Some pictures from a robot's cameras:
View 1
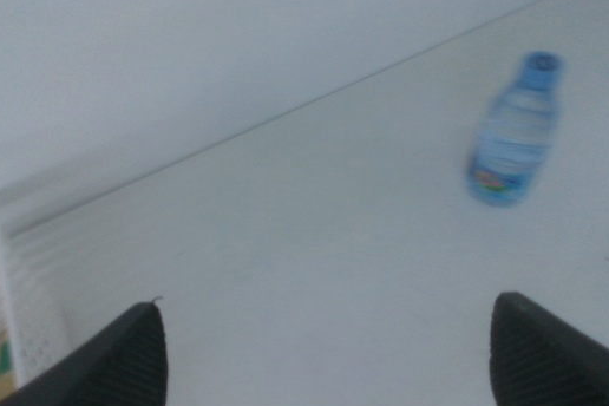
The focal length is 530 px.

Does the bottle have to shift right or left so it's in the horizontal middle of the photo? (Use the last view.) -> left
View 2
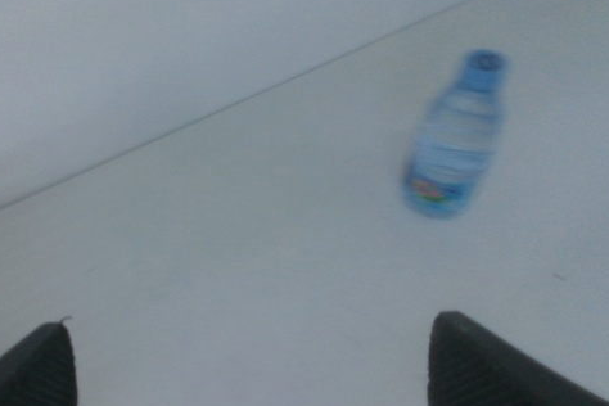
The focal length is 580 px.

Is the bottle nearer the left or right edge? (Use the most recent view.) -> right
